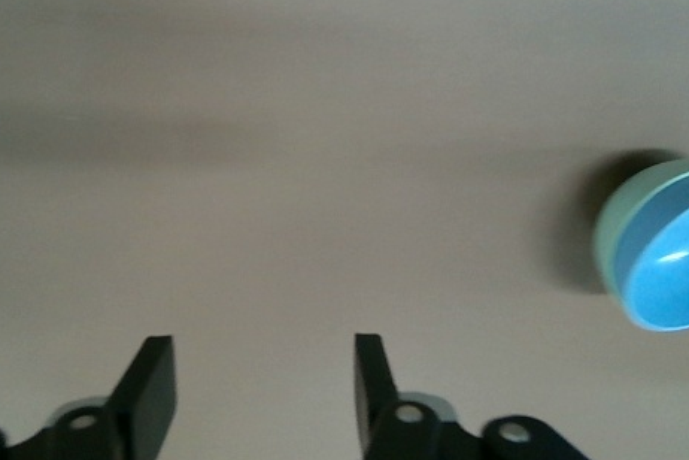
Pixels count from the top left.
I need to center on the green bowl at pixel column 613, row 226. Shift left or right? Going by the photo, right.
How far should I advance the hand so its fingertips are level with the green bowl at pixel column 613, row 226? About 0.248 m.
